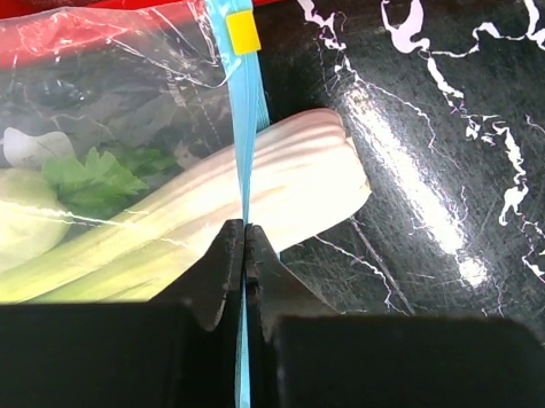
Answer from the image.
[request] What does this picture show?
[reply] A dark gripper is positioned over the blue zip closure of a clear bag holding pale stalks and green leaves, on a black surface with white veining.
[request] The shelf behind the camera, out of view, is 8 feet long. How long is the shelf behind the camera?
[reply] The shelf is 8 feet long.
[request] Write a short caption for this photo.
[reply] A gripper reaches toward a clear zip bag of vegetables on a black marbled surface.
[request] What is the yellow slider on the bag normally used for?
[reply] Opening and closing the bag
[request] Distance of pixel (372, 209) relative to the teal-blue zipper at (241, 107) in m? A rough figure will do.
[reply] 0.10 meters.
